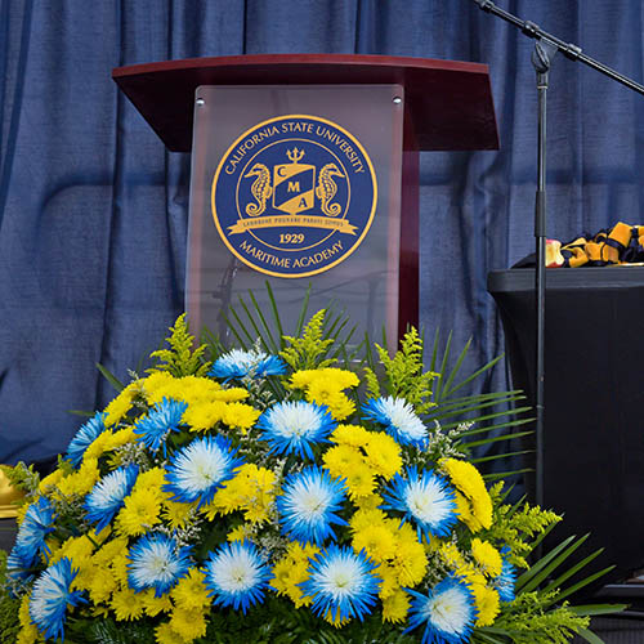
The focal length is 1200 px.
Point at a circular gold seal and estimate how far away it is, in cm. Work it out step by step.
Pixel: (294, 196)
Edges: (223, 240), (365, 151)
Apparent span = √((365 - 223)² + (240 - 151)²) = 168 px
Actual span ≈ 29.4 cm
Depth = focal length × actual span / apparent span = 1200 × 29.4 / 168 = 210.0 cm
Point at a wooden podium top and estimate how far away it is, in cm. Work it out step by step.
Pixel: (425, 85)
Edges: (112, 77), (491, 97)
Apparent span = √((491 - 112)² + (97 - 77)²) = 380 px
Actual span ≈ 70.0 cm
Depth = focal length × actual span / apparent span = 1200 × 70.0 / 380 = 221.1 cm
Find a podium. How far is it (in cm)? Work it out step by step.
Pixel: (309, 174)
Edges: (193, 186), (495, 147)
Apparent span = √((495 - 193)² + (186 - 147)²) = 305 px
Actual span ≈ 53.9 cm
Depth = focal length × actual span / apparent span = 1200 × 53.9 / 305 = 212.1 cm
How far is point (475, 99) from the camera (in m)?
2.278
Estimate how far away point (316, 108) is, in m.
2.147
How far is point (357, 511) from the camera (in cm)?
131.6
